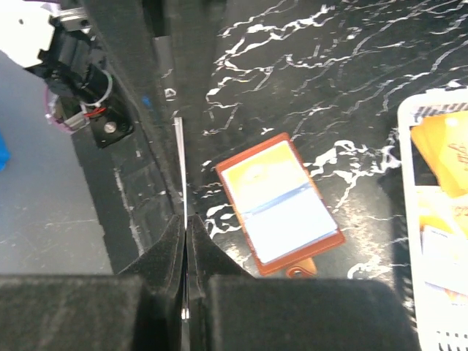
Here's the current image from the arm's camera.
> Does a 5 inches opening suffice to grasp the whitish gold-lettered plastic card located at (291, 230) across its width? Return a boolean.
true
> depth from camera for the whitish gold-lettered plastic card located at (291, 230)
I need it in inches.
Its depth is about 14.6 inches.
> Sanity check: how long is the whitish gold-lettered plastic card located at (291, 230) really in inches?
6.0 inches.
